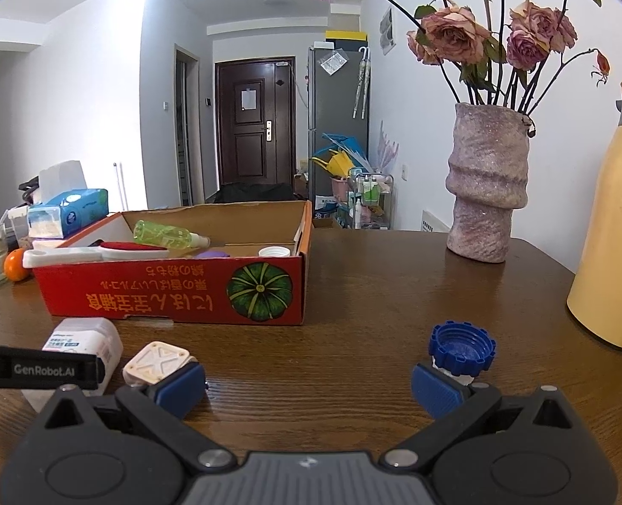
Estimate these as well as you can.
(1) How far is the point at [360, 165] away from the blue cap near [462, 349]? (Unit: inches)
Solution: That's roughly 88 in.
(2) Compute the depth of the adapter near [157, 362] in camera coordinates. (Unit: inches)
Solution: 7 in or so.
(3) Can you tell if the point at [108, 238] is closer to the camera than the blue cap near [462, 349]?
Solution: Nope.
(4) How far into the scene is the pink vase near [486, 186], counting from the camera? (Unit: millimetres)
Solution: Somewhere near 393 mm.
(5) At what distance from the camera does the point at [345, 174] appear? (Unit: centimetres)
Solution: Its depth is about 241 cm.
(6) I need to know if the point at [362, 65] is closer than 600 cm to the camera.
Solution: Yep.
